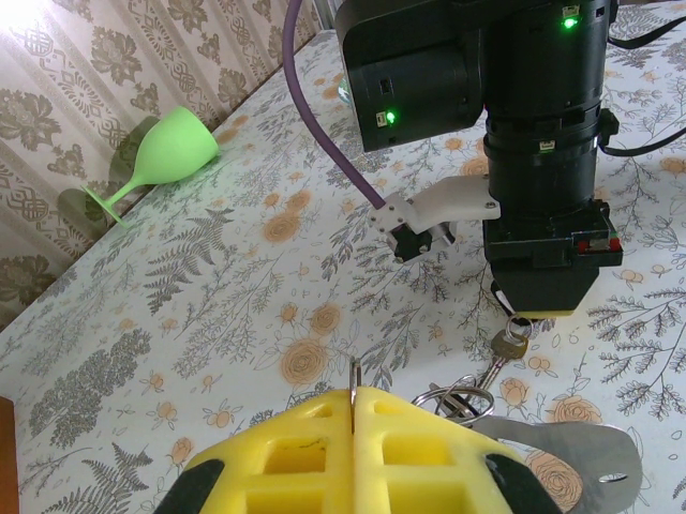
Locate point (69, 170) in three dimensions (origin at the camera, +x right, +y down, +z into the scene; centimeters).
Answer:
(-36.1, -11.3, 53.8)

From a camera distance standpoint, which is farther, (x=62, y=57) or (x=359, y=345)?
(x=62, y=57)

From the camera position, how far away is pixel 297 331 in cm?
36.8

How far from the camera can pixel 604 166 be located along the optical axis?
0.38 m

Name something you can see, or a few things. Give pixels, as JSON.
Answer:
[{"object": "keyring", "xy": [456, 402]}, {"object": "flat grey metal fob", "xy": [580, 451]}]

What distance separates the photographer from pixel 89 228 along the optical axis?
1.882 feet

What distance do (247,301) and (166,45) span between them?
1.429 ft

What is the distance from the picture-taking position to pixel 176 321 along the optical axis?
1.382 feet

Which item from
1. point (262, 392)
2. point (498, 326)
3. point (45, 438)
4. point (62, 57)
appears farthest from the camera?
point (62, 57)

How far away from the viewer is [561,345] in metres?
0.29

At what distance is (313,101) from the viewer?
0.64m

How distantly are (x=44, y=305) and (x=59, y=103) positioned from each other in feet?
0.83

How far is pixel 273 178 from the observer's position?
1.756ft

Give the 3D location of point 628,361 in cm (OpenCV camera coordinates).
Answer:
(18.4, 6.8, 27.0)

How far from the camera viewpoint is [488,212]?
23.9 cm

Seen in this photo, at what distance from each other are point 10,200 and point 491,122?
0.55 m

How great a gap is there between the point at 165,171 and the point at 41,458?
0.36m

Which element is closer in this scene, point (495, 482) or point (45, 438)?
point (495, 482)
